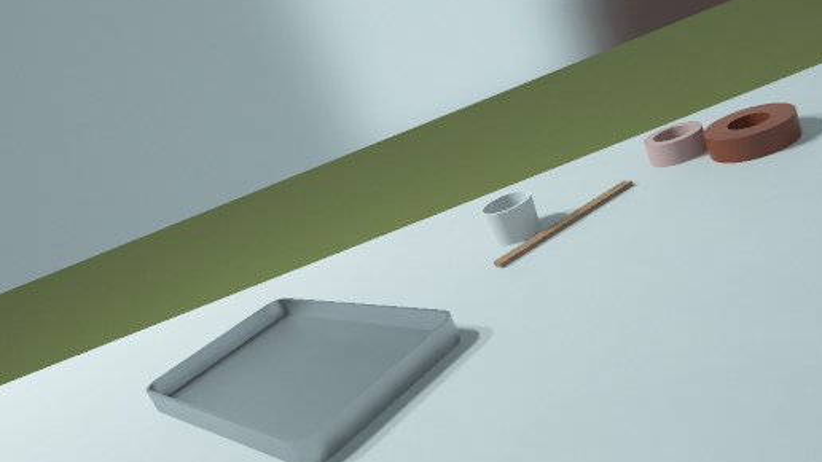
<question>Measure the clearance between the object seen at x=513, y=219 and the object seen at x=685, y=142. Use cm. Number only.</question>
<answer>11</answer>
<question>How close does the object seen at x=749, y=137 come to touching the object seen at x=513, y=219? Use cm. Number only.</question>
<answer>14</answer>
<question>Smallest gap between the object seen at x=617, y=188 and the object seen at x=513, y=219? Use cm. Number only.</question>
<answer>1</answer>
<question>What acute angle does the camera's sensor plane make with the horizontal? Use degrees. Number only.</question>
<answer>74</answer>
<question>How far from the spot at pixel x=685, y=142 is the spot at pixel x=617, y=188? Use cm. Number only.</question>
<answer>7</answer>
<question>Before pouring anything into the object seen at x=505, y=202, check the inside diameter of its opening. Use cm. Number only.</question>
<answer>4</answer>
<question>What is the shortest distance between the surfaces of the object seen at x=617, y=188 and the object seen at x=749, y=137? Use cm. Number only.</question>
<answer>6</answer>
